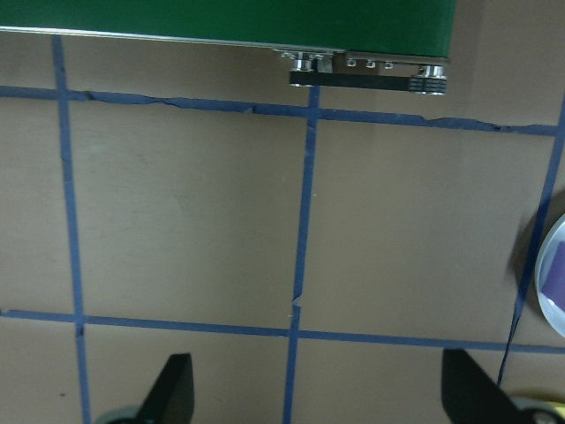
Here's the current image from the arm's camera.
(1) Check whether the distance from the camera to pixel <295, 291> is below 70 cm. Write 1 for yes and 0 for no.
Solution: 1
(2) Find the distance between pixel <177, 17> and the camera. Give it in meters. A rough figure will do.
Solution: Approx. 0.30 m
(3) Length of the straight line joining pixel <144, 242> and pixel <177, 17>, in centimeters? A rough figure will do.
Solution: Approx. 23 cm
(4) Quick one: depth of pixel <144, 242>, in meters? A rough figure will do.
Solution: Approx. 0.43 m
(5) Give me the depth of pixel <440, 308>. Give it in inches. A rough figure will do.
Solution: Approx. 18 in
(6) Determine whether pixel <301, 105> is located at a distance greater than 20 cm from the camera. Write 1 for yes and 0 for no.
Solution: 1
